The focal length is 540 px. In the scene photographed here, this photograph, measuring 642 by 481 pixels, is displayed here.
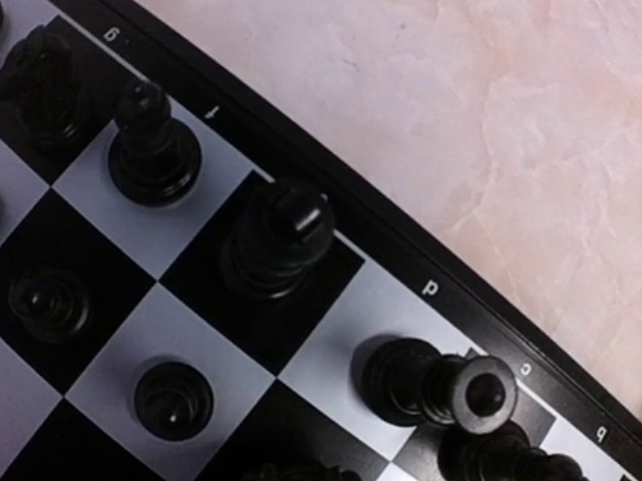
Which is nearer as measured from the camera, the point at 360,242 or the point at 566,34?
the point at 360,242

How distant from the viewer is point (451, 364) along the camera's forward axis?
0.083 meters

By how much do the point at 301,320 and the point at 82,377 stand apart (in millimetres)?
47

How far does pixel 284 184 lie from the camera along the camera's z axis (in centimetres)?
7.2

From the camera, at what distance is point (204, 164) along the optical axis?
0.113 metres

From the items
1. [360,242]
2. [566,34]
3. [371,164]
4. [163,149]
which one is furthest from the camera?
[566,34]

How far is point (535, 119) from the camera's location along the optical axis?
154mm

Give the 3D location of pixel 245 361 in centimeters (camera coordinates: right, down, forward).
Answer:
(-1.5, 2.5, 10.7)

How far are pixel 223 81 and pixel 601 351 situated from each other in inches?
5.15

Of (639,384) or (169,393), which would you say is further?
(639,384)

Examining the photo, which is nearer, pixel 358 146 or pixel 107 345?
pixel 107 345

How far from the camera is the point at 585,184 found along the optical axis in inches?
6.06

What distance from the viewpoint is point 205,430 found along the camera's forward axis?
0.338 ft

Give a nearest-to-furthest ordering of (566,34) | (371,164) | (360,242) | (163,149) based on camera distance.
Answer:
(163,149)
(360,242)
(371,164)
(566,34)

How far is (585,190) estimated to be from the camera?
0.153 meters

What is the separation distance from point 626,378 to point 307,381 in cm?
10.6

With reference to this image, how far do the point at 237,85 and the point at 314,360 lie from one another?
0.063 metres

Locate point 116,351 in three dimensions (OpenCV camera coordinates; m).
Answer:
(-0.041, 0.023, 0.102)

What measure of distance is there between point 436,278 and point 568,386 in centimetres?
4.6

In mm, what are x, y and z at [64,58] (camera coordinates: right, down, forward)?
(-52, -37, 97)

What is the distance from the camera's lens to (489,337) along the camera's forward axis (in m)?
0.120

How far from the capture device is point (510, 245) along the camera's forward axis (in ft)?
0.473

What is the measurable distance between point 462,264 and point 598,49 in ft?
0.358
